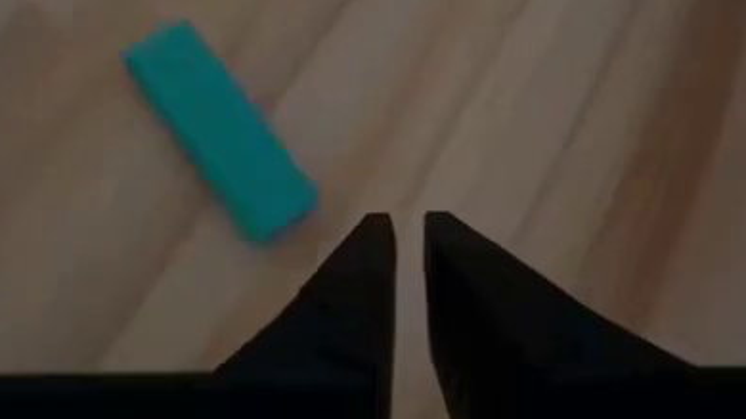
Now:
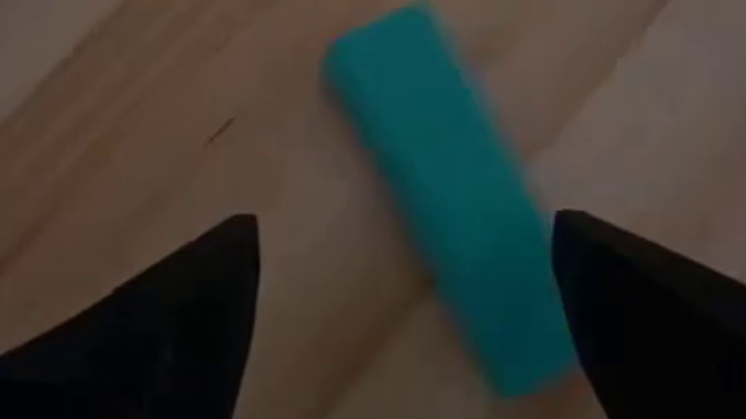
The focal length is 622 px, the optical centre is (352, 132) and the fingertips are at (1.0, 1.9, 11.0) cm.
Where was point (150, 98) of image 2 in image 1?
[6, 107]
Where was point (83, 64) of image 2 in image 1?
out of view
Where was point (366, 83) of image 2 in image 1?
[152, 70]
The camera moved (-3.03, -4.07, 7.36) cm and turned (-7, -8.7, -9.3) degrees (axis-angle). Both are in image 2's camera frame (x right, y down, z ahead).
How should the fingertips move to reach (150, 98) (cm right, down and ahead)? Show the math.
In image 1: (6, 107)
Lens distortion: small
With the camera's turn undone = (6, 107) rotated by (7, 8.7, 9.3) degrees = (130, -11)
Shift in y = -11 - 98 = -109 px
Pixels from centre = -11 - 132 = -143 px
Depth = (focal length * move down - pixels from centre * move ahead) / shift = (622 * (-4.07) - (-143) * 7.36) / (-109) = (-2531.54 - (-1052.48)) / (-109) = -1479.06 / (-109) = 13.6 cm
Right of the camera = (x - centre x) * depth / focal length = (150 - 352) * 13.6 / 622 = -4.4 cm
Down from the camera = (y - centre y) * depth / focal length = (98 - 132) * 13.6 / 622 = -0.7 cm
Offset = (right, down, depth) - fingertips = (-4.4, -0.7, 13.6) - (1.0, 1.9, 11.0) = (-5.4, -2.6, 2.6) cm
Is that point where the fingertips would close? no
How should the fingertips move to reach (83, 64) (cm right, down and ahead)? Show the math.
In image 1: out of view, so can't triangulate
Depth by eye: about 13.3 cm
Right of the camera = (x - centre x) * depth / focal length = (83 - 352) * 13.3 / 622 = -5.8 cm
Down from the camera = (y - centre y) * depth / focal length = (64 - 132) * 13.3 / 622 = -1.5 cm
Offset = (right, down, depth) - fingertips = (-5.8, -1.5, 13.3) - (1.0, 1.9, 11.0) = (-6.8, -3.4, 2.3) cm
Is that point where the fingertips would close? no
